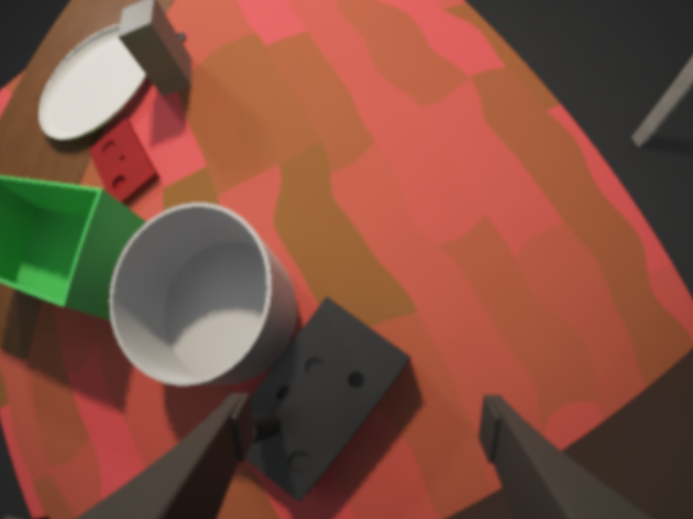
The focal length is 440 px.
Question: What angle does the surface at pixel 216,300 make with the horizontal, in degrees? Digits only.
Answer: 0

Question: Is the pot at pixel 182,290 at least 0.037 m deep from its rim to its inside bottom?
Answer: yes

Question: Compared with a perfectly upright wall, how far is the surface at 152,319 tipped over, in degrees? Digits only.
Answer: 2

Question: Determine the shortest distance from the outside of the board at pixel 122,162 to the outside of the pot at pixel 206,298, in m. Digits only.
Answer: 0.090

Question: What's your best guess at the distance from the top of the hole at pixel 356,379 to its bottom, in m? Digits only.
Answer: 0.012

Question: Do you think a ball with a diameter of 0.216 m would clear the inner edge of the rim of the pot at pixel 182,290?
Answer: no

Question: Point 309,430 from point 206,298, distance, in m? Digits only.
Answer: 0.135

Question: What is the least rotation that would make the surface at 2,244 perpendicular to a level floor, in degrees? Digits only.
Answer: 0

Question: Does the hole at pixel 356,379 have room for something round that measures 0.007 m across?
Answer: yes

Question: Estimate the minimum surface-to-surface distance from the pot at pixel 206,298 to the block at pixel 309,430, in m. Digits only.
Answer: 0.008

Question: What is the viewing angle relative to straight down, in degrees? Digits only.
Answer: 18

